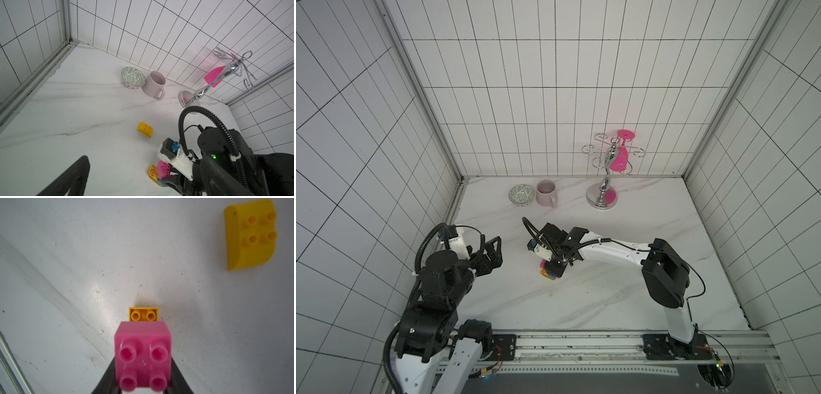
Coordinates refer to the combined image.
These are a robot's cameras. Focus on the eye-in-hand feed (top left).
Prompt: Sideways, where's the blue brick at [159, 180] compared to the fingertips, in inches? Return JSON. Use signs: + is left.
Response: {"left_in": -2.0}

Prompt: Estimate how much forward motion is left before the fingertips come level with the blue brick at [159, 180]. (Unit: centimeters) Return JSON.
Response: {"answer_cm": 13.2}

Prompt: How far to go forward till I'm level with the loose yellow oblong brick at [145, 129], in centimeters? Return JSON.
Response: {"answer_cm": 26.5}

